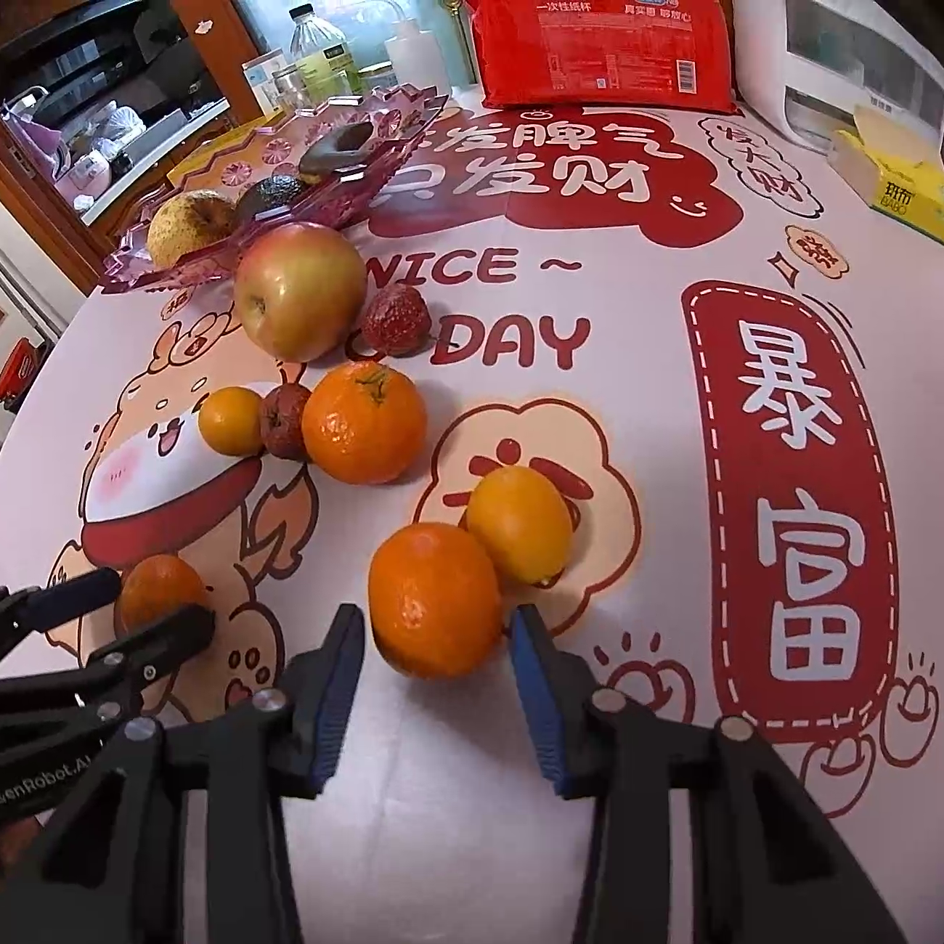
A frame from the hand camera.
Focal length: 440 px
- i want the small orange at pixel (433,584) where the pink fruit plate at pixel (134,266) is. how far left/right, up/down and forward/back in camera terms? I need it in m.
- Left 0.227 m / up 0.197 m / forward 0.134 m
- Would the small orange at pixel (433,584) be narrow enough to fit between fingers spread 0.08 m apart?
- Yes
